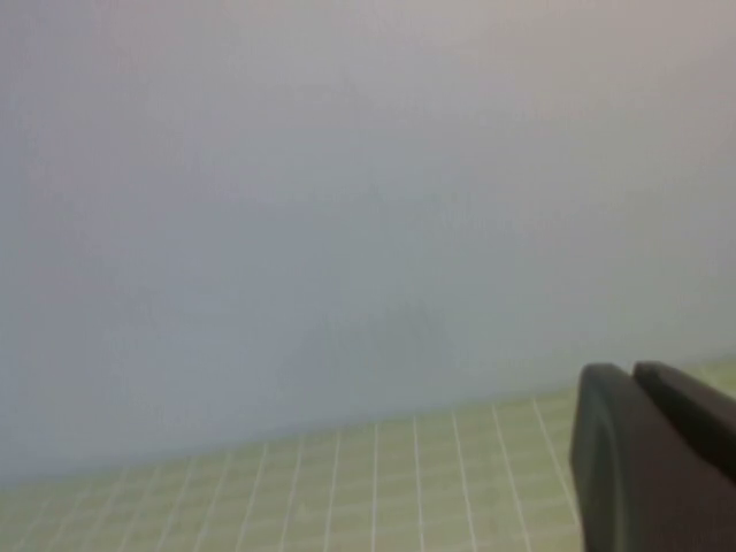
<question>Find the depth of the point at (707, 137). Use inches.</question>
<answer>30.2 inches.</answer>
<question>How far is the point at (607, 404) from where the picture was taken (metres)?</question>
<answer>0.101 metres.</answer>
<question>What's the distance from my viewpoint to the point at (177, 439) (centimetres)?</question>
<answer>96.1 centimetres.</answer>
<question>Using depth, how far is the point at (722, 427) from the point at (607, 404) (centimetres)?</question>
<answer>1.5 centimetres.</answer>
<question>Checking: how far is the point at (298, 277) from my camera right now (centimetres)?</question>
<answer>85.5 centimetres.</answer>
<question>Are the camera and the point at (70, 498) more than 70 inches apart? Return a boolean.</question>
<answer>False</answer>
